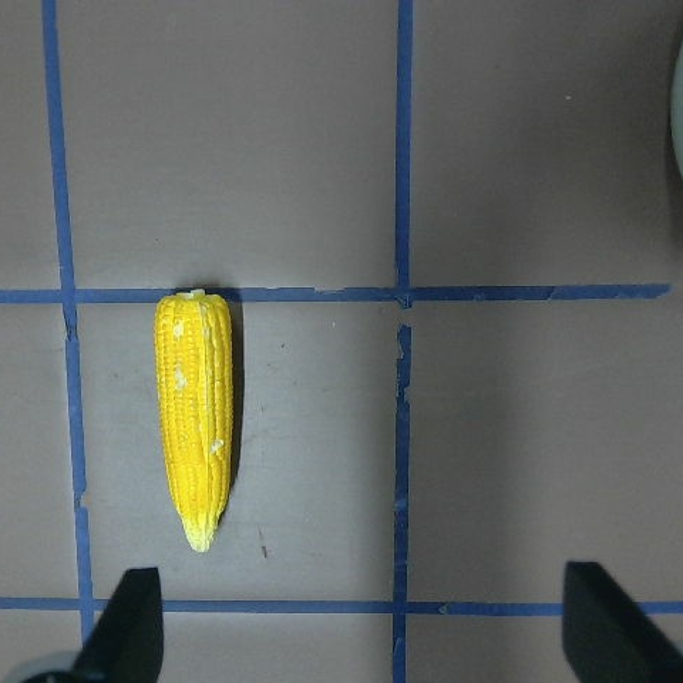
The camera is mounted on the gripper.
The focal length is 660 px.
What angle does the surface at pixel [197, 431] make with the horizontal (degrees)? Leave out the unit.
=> 10
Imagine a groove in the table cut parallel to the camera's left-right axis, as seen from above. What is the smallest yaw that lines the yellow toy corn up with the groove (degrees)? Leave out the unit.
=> 89
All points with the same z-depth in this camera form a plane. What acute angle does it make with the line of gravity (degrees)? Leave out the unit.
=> 81
